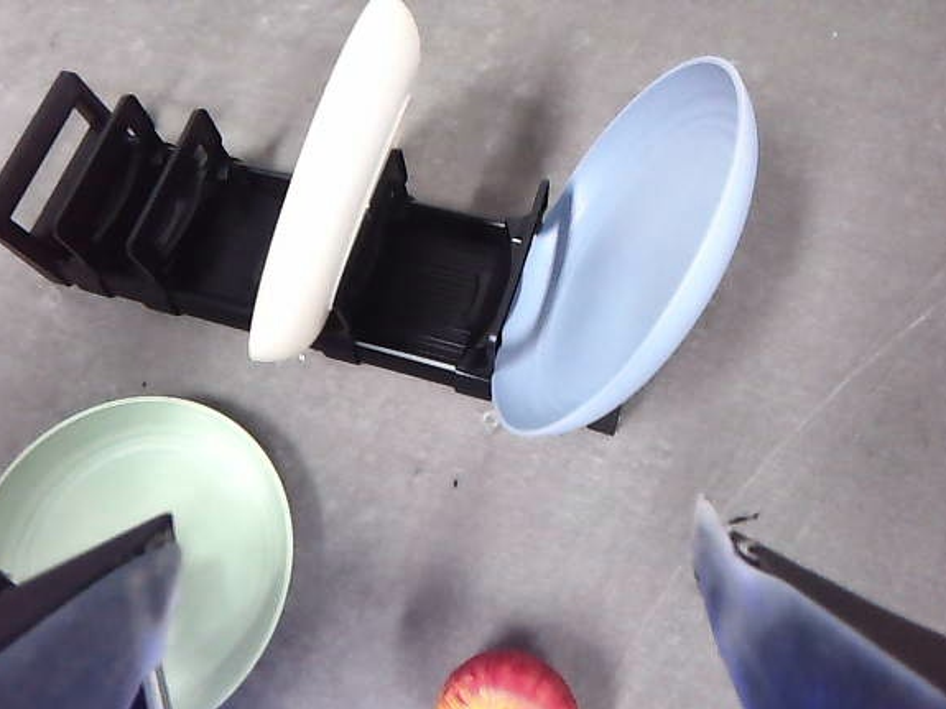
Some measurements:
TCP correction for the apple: Right 3.0 cm, down 17.9 cm
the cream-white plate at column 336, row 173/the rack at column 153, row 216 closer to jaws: The cream-white plate
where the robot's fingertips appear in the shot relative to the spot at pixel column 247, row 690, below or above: Above
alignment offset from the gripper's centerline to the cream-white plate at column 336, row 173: Left 4.3 cm, up 4.6 cm
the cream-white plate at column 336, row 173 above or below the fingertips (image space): Above
